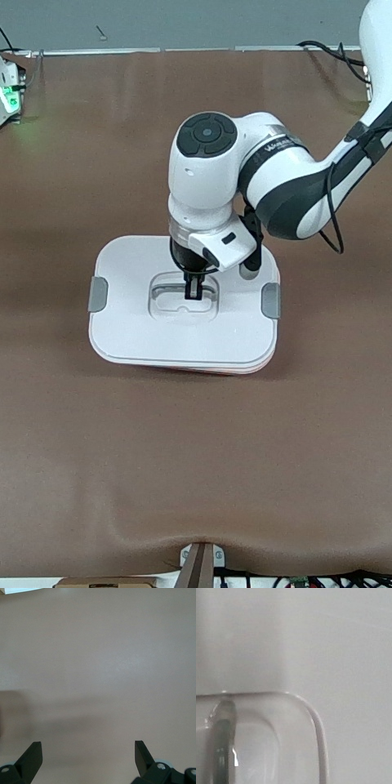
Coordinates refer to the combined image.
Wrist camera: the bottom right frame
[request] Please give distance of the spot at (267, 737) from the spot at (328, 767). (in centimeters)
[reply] 4.7 cm.
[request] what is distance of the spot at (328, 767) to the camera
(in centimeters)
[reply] 24.1 cm.
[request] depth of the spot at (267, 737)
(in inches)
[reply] 8.8 in.
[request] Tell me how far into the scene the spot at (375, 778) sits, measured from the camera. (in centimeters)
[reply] 25.7 cm.
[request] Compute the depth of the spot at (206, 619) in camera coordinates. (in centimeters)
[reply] 19.7 cm.
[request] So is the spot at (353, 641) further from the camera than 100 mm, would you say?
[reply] Yes.
